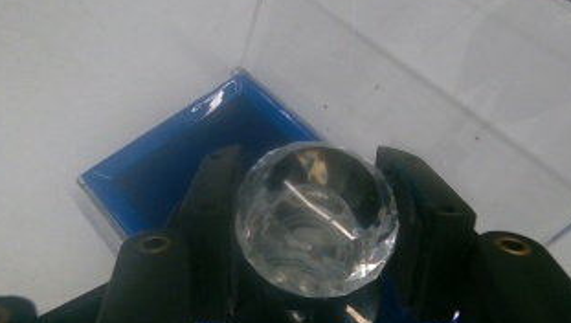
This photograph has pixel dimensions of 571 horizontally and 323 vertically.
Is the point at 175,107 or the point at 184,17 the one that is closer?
the point at 175,107

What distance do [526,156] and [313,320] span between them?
5.74 inches

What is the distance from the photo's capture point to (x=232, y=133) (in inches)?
6.67

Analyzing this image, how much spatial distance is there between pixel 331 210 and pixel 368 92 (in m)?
0.132

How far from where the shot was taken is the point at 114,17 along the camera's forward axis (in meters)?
0.225

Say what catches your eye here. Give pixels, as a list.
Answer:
- clear faceted knob [314, 219]

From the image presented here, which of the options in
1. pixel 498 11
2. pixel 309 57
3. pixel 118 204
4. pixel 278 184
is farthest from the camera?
pixel 498 11

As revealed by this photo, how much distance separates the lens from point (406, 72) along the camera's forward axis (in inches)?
8.36

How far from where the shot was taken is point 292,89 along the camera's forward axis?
20.3cm

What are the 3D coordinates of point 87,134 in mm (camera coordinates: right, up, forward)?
(-92, 12, 184)

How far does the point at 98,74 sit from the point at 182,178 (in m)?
0.088

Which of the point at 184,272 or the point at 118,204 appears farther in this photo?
the point at 118,204

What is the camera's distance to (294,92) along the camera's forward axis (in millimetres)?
202

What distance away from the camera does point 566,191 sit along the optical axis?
179 mm

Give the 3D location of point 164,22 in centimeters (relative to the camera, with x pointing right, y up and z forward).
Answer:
(-6.8, 7.8, 22.5)

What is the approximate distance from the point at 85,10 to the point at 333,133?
161mm

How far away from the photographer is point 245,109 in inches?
6.92

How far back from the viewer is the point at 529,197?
17.7 cm
